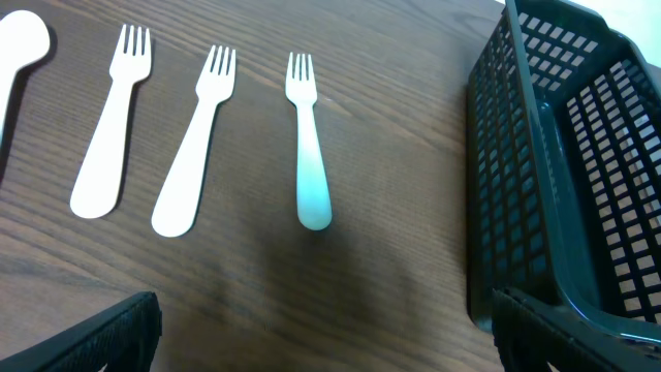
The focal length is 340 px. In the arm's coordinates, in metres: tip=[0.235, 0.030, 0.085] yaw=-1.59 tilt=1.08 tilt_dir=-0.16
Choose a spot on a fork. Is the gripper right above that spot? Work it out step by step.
Fork: at (176, 210)
Where the gripper would land: (281, 355)
Error right in the picture: about -0.070 m
Error up in the picture: about 0.075 m
Picture right, in the arm's axes = (cos(yaw), sin(yaw)) = (cos(-1.59), sin(-1.59)) = (-0.019, -1.000)
Picture up, in the arm's axes = (-sin(yaw), cos(yaw)) = (1.000, -0.019)
Move = error right * picture right + error up * picture up = -0.070 * (-0.019, -1.000) + 0.075 * (1.000, -0.019) = (0.076, 0.069) m
Target = tip + move = (0.235, 0.030) + (0.076, 0.069) = (0.311, 0.099) m
Distance to move = sqrt(0.076^2 + 0.069^2) = 0.103 m
Lined up (within 0.02 m)? 0.103 >= 0.02, so no
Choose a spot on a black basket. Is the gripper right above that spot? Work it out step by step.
Black basket: at (563, 103)
Where the gripper would land: (281, 355)
Error right in the picture: about 0.263 m
Error up in the picture: about 0.240 m
Picture right, in the arm's axes = (cos(yaw), sin(yaw)) = (cos(-1.59), sin(-1.59)) = (-0.019, -1.000)
Picture up, in the arm's axes = (-sin(yaw), cos(yaw)) = (1.000, -0.019)
Move = error right * picture right + error up * picture up = 0.263 * (-0.019, -1.000) + 0.240 * (1.000, -0.019) = (0.235, -0.268) m
Target = tip + move = (0.235, 0.030) + (0.235, -0.268) = (0.470, -0.238) m
Distance to move = sqrt(0.235^2 + (-0.268)^2) = 0.356 m
Lined up (within 0.02 m)? 0.356 >= 0.02, so no
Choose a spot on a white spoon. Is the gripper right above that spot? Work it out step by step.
White spoon: at (24, 31)
Where the gripper would land: (281, 355)
Error right in the picture: about -0.202 m
Error up in the picture: about 0.196 m
Picture right, in the arm's axes = (cos(yaw), sin(yaw)) = (cos(-1.59), sin(-1.59)) = (-0.019, -1.000)
Picture up, in the arm's axes = (-sin(yaw), cos(yaw)) = (1.000, -0.019)
Move = error right * picture right + error up * picture up = -0.202 * (-0.019, -1.000) + 0.196 * (1.000, -0.019) = (0.200, 0.198) m
Target = tip + move = (0.235, 0.030) + (0.200, 0.198) = (0.435, 0.228) m
Distance to move = sqrt(0.200^2 + 0.198^2) = 0.281 m
Lined up (within 0.02 m)? 0.281 >= 0.02, so no
